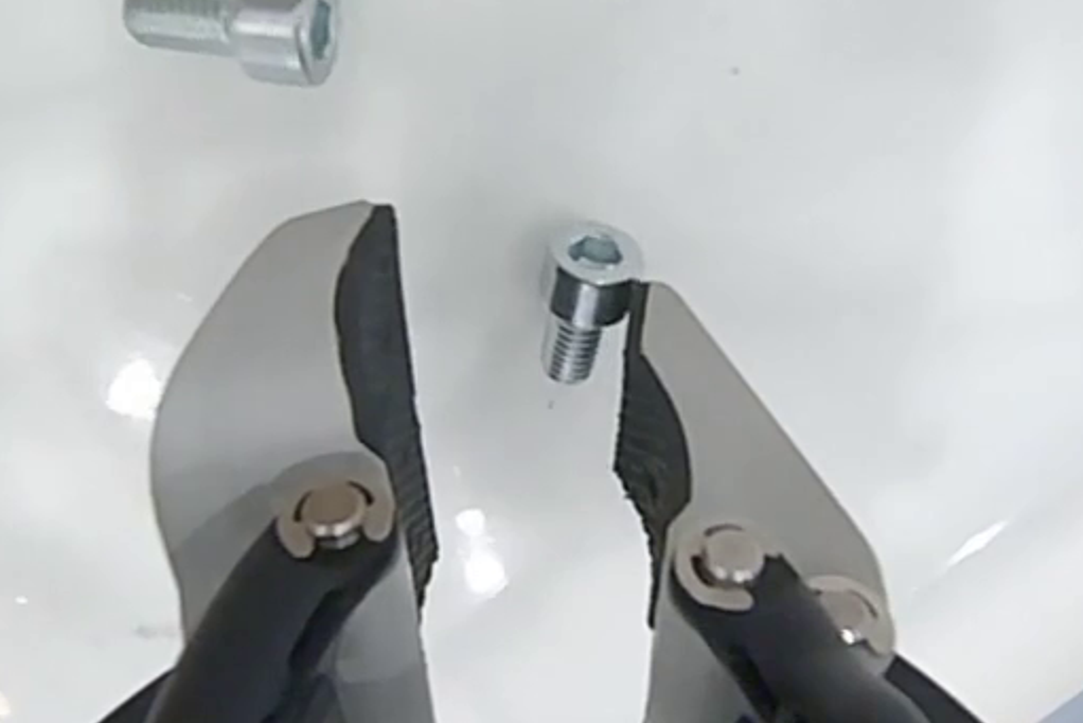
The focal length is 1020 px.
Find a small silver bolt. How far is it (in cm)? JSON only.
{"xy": [581, 304], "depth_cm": 13.1}
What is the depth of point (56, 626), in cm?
17.1
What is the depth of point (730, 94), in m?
0.128
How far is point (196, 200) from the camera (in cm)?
13.2
